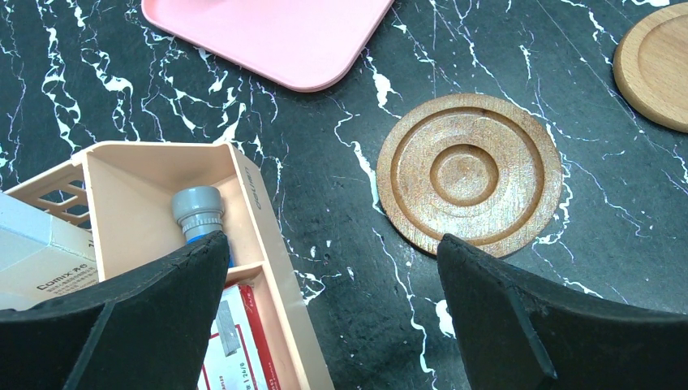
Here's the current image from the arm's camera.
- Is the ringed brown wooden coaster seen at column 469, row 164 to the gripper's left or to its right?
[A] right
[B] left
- [A] right
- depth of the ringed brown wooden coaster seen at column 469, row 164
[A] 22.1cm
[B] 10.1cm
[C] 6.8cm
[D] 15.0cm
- [A] 22.1cm
